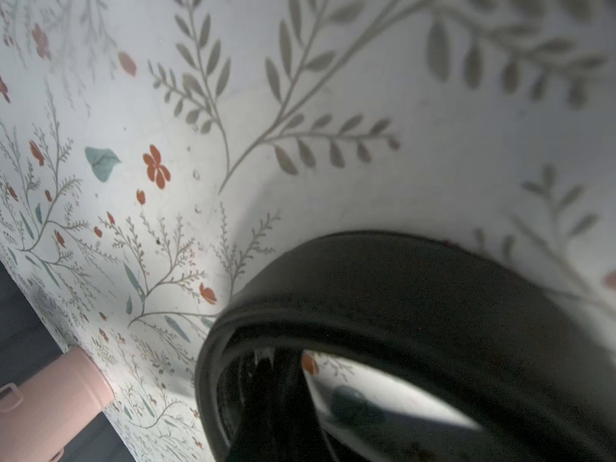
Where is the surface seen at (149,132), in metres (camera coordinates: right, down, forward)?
(-0.064, -0.037, 0.097)

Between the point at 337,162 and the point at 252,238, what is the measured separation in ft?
0.142

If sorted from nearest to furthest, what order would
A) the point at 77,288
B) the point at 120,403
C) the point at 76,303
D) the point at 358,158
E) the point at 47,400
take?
1. the point at 358,158
2. the point at 77,288
3. the point at 76,303
4. the point at 47,400
5. the point at 120,403

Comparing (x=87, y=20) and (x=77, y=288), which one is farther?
(x=77, y=288)

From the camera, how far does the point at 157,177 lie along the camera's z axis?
10.6 cm

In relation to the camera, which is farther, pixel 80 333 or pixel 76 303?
pixel 80 333

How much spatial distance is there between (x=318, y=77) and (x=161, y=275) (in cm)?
12.8

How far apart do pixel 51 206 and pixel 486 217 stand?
260 mm

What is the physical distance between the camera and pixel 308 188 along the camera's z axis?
0.077 m

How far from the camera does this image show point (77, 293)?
0.771ft

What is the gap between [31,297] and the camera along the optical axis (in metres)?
0.358

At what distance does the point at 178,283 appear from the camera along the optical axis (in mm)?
134

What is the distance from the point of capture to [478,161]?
0.188 ft

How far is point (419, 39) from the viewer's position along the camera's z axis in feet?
0.174

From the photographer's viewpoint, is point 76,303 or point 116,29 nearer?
point 116,29

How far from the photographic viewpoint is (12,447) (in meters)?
0.246

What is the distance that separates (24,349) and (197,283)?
20.39 inches

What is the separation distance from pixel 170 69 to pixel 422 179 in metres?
0.084

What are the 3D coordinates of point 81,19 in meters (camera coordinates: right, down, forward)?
(-0.087, -0.075, 0.089)

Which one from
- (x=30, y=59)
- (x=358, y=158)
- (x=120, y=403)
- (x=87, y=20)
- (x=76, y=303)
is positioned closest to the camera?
(x=358, y=158)

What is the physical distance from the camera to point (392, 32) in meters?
0.054

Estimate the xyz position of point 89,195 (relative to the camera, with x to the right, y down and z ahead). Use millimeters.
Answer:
(-129, -20, 141)

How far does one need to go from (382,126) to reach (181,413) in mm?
269
